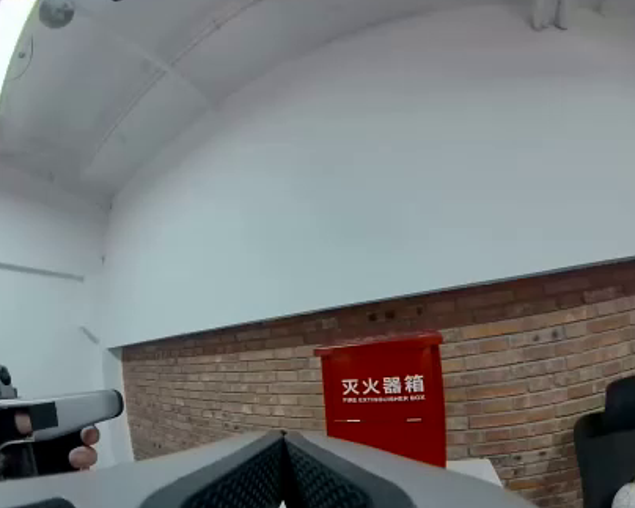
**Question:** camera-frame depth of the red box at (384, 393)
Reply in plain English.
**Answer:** The camera's distance to the red box at (384, 393) comes out to 56 cm.

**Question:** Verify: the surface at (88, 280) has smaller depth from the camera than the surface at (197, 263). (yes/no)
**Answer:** no

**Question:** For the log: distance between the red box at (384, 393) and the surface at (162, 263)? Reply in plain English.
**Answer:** distance from the red box at (384, 393) to the surface at (162, 263) is roughly 160 cm

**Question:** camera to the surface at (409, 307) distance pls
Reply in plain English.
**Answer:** Measured from the camera, the surface at (409, 307) is 94 cm away.

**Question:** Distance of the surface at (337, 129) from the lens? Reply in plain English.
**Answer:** From the lens, the surface at (337, 129) is about 118 cm away.

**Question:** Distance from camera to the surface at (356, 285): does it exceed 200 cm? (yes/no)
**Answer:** no

